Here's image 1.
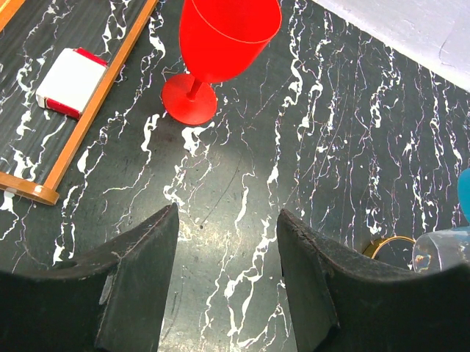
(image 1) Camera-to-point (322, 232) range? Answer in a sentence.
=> The z-distance from the camera to point (322, 232) is 413 millimeters.
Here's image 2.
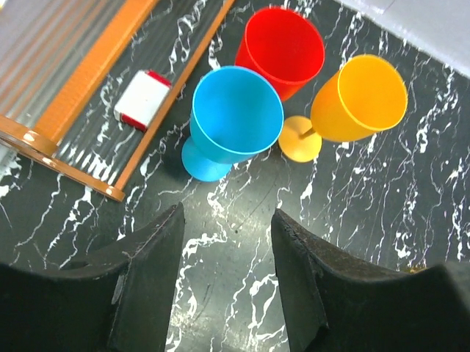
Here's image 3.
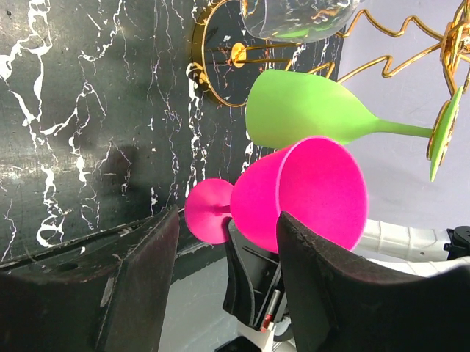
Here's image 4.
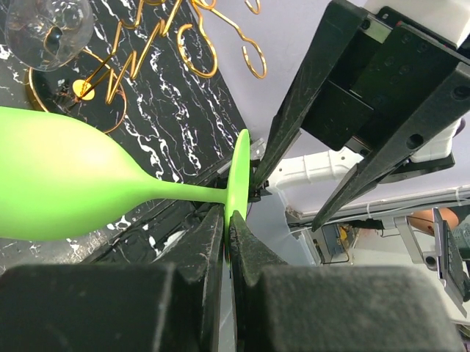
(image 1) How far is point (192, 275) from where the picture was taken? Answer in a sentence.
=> The estimated depth of point (192, 275) from the camera is 334 millimeters.
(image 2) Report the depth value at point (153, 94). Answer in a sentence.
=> Along the camera's viewing axis, point (153, 94) is 386 millimeters out.
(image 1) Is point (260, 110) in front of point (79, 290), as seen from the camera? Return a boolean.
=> False
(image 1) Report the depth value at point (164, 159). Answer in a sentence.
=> In camera coordinates, point (164, 159) has a depth of 354 millimeters.
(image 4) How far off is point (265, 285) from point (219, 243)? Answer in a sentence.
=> A string stretched from point (219, 243) to point (265, 285) would measure 65 millimeters.
